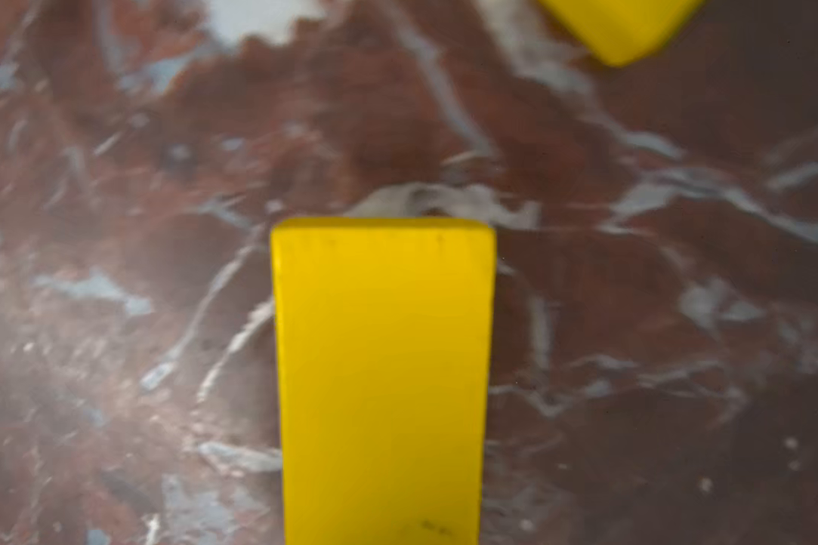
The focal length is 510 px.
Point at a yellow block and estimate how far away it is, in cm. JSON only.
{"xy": [384, 289], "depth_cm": 6.7}
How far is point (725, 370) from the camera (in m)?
0.101
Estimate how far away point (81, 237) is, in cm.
9.4
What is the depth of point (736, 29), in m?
0.086
